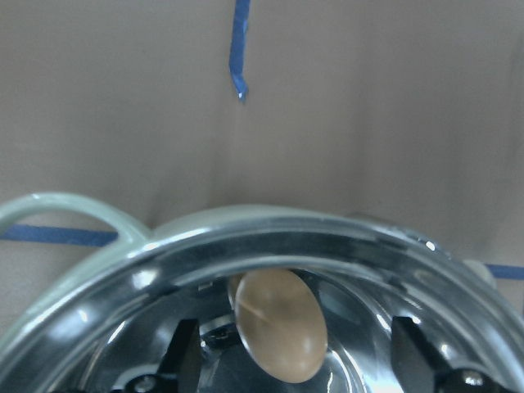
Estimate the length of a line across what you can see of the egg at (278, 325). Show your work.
Real size ≈ 4.4 cm
Opposite edges: (241, 338), (321, 311)
Size in the image = sqrt((321 - 241)^2 + (338 - 311)^2) = 84 px
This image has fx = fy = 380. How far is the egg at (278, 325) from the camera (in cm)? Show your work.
Distance from the camera = focal length * real size / size in the image = 380 * 4.4 / 84 = 19.9 cm
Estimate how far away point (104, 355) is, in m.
0.20
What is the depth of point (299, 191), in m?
0.28
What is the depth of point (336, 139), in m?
0.28
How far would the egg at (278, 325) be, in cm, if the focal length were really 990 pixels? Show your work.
Distance from the camera = focal length * real size / size in the image = 990 * 4.4 / 84 = 51.9 cm
